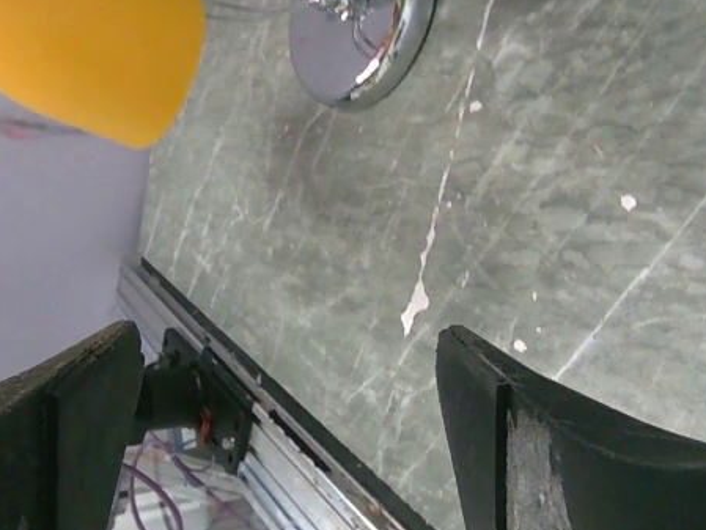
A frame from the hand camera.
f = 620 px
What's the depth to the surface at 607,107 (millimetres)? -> 307
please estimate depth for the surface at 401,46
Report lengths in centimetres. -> 40.0
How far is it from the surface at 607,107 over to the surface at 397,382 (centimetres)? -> 21.2
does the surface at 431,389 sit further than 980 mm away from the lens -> Nope
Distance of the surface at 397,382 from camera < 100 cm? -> Yep
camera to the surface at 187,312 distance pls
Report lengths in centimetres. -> 67.0
